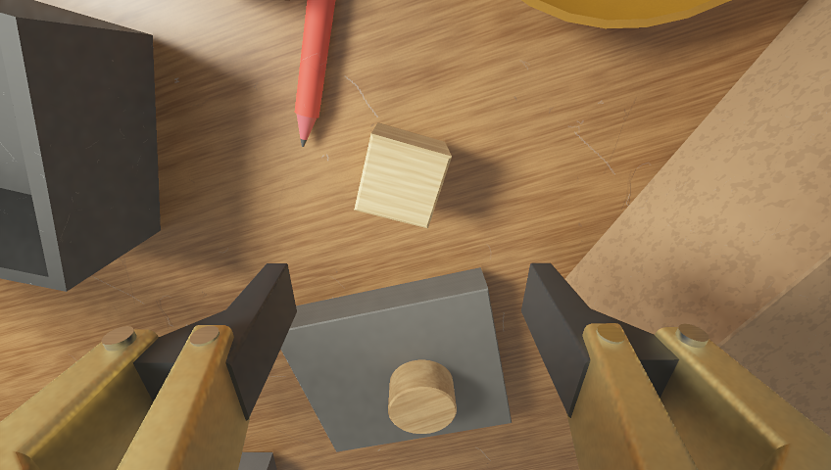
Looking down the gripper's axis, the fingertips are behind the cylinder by 6.9 cm.
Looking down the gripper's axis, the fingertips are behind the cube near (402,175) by 8.5 cm.
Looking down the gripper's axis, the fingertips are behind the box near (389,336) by 9.4 cm.
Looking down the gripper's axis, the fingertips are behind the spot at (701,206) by 8.2 cm.
